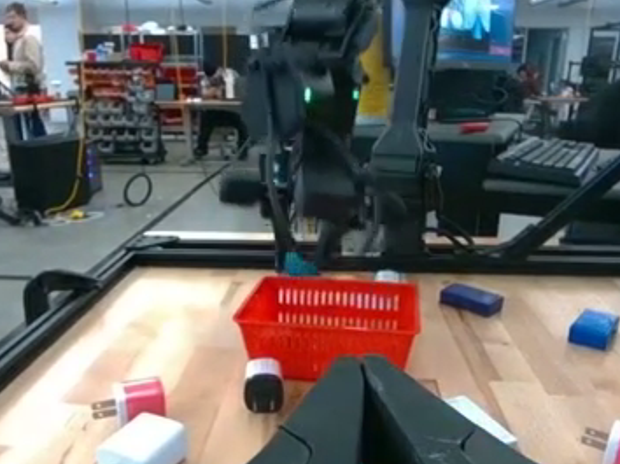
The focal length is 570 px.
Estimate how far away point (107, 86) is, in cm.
482.4
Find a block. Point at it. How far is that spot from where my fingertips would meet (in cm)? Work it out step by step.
Where the fingertips would meet: pixel (360, 377), depth: about 11.0 cm
Block: pixel (461, 296), depth: about 62.5 cm
Ahead = object depth - fingertip depth = 62.5 - 11.0 = 51.5 cm
Right of the fingertips: about 15.9 cm
Down from the fingertips: about 0.1 cm
Straight-line distance = sqrt(ahead^2 + right^2 + down^2) = sqrt(51.5^2 + 15.9^2 + 0.1^2) = 53.9 cm
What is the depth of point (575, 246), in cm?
78.3
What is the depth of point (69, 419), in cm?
42.6
